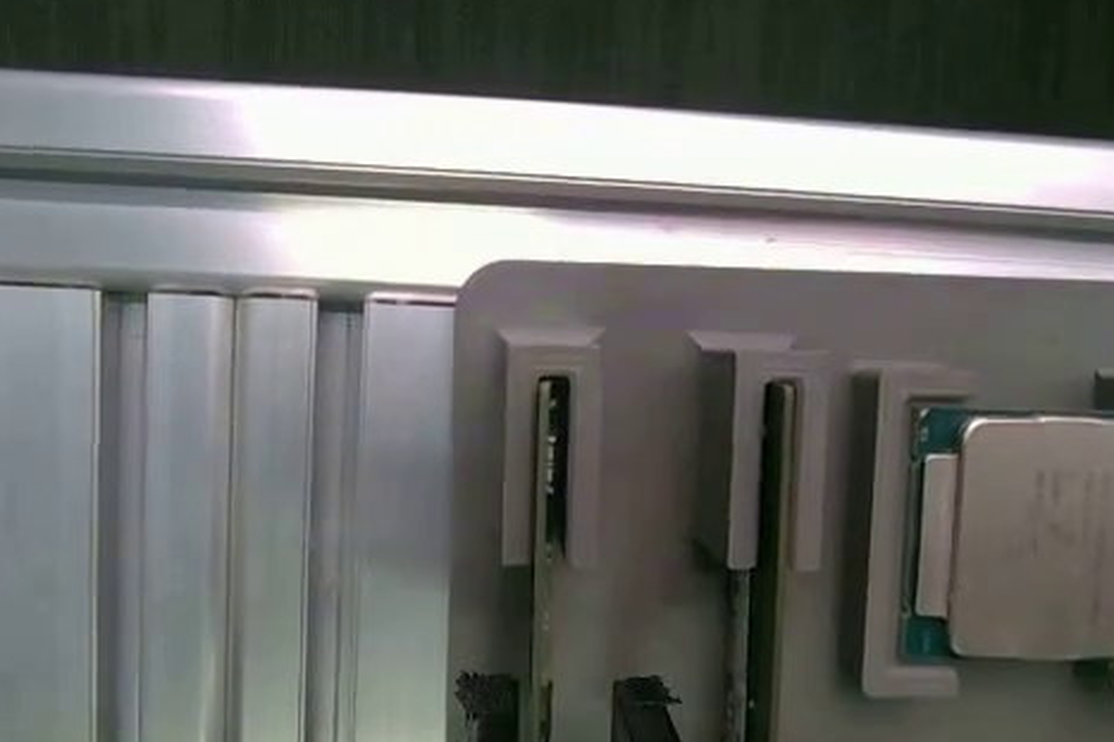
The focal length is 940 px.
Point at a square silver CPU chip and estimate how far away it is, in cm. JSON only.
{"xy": [1062, 506], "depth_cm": 16.1}
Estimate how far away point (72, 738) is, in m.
0.184
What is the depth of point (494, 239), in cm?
17.8
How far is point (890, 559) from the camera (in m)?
0.164
